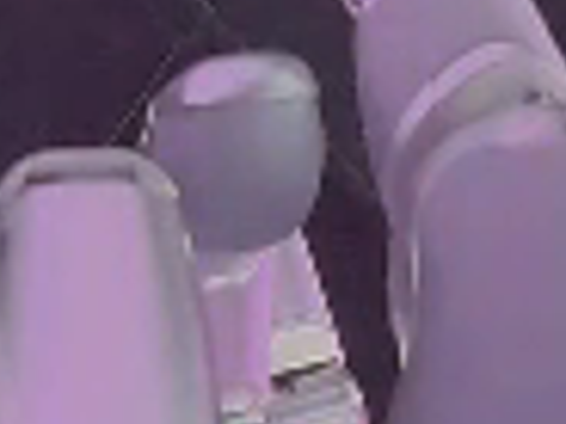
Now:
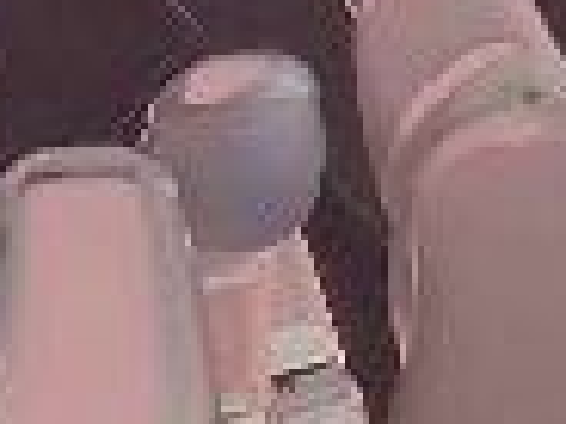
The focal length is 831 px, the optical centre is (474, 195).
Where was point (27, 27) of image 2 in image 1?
[41, 12]
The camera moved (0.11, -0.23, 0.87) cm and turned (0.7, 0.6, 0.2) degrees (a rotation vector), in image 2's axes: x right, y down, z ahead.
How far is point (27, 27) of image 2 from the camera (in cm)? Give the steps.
In image 1: (41, 12)
Lens distortion: too large to triangulate
Estimated depth: about 87.4 cm
